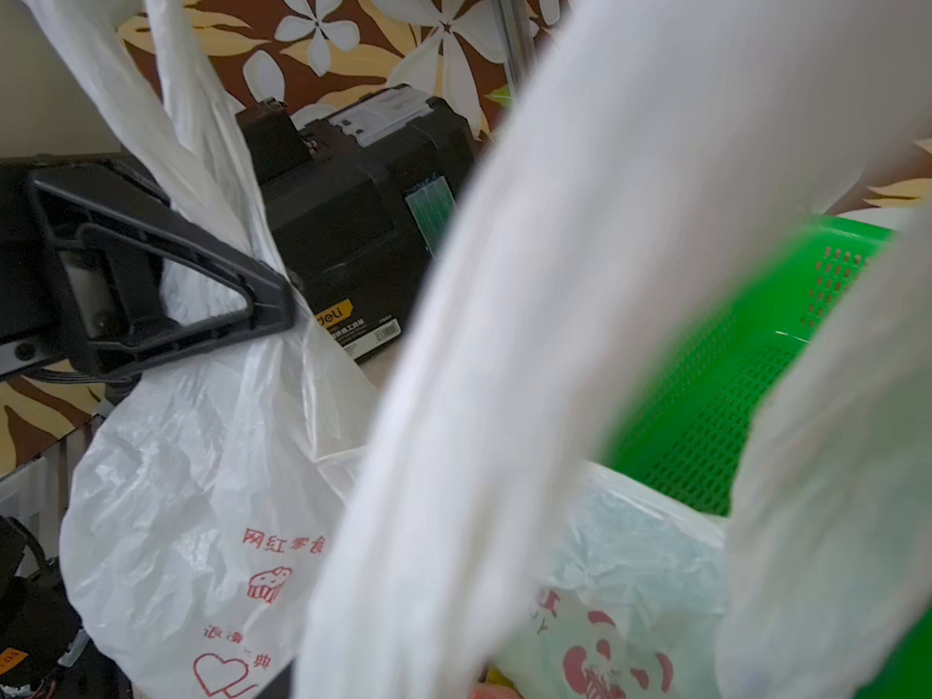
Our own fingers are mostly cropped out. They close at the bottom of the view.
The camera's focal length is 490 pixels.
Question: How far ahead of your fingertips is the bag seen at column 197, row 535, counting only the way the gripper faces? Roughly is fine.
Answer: 73 mm

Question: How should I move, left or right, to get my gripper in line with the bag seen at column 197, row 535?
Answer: left

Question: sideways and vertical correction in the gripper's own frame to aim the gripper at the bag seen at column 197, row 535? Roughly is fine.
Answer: left 125 mm, down 38 mm

